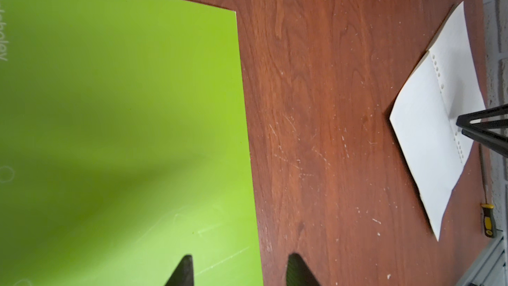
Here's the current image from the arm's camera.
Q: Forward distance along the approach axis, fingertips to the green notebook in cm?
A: 5
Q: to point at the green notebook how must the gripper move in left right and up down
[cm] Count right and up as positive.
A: [-8, 5]
